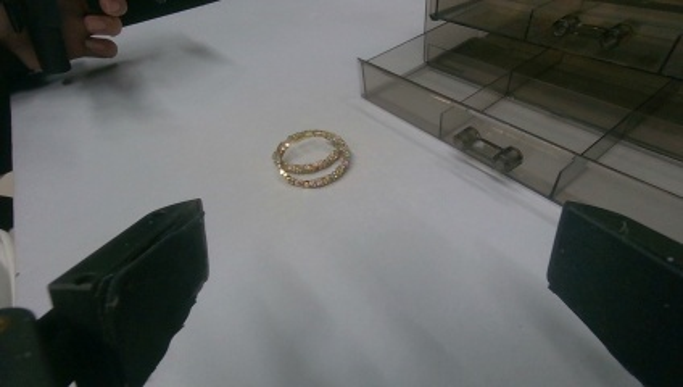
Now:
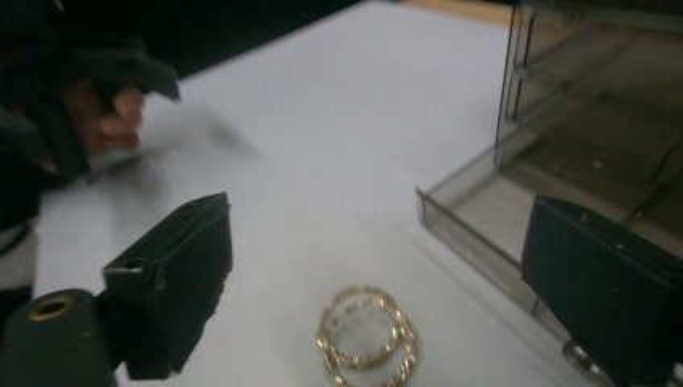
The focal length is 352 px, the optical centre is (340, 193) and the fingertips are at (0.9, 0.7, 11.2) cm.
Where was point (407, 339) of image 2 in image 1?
[344, 156]
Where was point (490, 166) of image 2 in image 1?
[420, 55]
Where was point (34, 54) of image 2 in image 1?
out of view
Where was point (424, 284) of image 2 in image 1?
[361, 128]
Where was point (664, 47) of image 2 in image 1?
out of view
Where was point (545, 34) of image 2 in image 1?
out of view
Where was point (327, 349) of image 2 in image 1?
[281, 162]
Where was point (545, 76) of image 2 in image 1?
out of view
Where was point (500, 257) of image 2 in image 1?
[421, 89]
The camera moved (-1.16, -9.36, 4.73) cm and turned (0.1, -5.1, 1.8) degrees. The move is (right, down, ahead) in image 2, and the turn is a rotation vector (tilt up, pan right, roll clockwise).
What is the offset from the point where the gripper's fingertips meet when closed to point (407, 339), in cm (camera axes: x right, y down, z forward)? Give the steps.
Match in image 1: (344, 156)
Lens distortion: small
Corrected for the turn = (344, 156) rotated by (-0.1, 5.1, -1.8) degrees = (374, 156)
Shift in y = 156 - 339 = -183 px
Pixels from centre = 156 - 193 = -37 px
Depth = (focal length * move down - pixels from centre * move ahead) / shift = (352 * (-9.36) - (-37) * 4.73) / (-183) = (-3294.72 - (-175.01)) / (-183) = -3119.71 / (-183) = 17.0 cm
Right of the camera = (x - centre x) * depth / focal length = (407 - 340) * 17.0 / 352 = 3.2 cm
Down from the camera = (y - centre y) * depth / focal length = (339 - 193) * 17.0 / 352 = 7.1 cm
Offset = (right, down, depth) - fingertips = (3.2, 7.1, 17.0) - (0.9, 0.7, 11.2) = (2.3, 6.4, 5.8) cm
Between the fingers? no
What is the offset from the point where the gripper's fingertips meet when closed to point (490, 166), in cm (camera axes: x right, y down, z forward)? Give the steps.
Match in image 1: (420, 55)
Lens distortion: small
Corrected for the turn = (420, 55) rotated by (-0.1, 5.1, -1.8) degrees = (449, 49)
Shift in y = 49 - 166 = -117 px
Pixels from centre = 49 - 193 = -144 px
Depth = (focal length * move down - pixels from centre * move ahead) / shift = (352 * (-9.36) - (-144) * 4.73) / (-117) = (-3294.72 - (-681.12)) / (-117) = -2613.6 / (-117) = 22.3 cm
Right of the camera = (x - centre x) * depth / focal length = (490 - 340) * 22.3 / 352 = 9.5 cm
Down from the camera = (y - centre y) * depth / focal length = (166 - 193) * 22.3 / 352 = -1.7 cm
Offset = (right, down, depth) - fingertips = (9.5, -1.7, 22.3) - (0.9, 0.7, 11.2) = (8.6, -2.4, 11.1) cm
Between the fingers? no
